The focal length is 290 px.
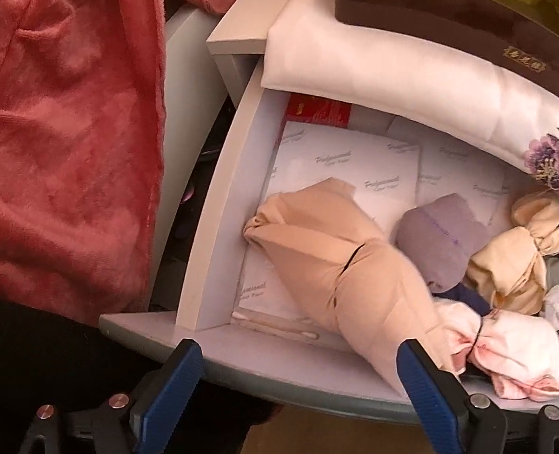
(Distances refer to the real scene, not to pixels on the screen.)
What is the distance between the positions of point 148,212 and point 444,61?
0.269 metres

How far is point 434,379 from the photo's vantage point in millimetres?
70

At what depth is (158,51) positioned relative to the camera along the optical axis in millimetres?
178

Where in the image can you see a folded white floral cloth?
(399, 71)

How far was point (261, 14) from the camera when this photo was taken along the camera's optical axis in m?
0.197

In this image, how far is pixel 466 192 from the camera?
238 mm

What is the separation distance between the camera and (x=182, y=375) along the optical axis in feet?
0.283

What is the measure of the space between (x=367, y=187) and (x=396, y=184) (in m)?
0.029

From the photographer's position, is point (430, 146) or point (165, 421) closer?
point (165, 421)

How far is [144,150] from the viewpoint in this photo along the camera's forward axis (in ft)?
0.703

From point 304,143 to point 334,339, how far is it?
18.5cm

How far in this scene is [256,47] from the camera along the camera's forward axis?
0.195 meters

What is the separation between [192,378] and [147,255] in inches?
6.58

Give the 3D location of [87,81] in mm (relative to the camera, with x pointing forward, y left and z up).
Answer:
(170, 155, 121)

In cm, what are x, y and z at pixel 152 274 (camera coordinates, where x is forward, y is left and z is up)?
(27.6, 13.3, -4.7)

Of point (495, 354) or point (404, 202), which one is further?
point (404, 202)

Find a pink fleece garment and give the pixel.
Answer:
(40,122)

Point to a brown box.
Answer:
[469, 6]

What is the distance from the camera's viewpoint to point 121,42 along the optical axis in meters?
0.170

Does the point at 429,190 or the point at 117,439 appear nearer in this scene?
the point at 117,439
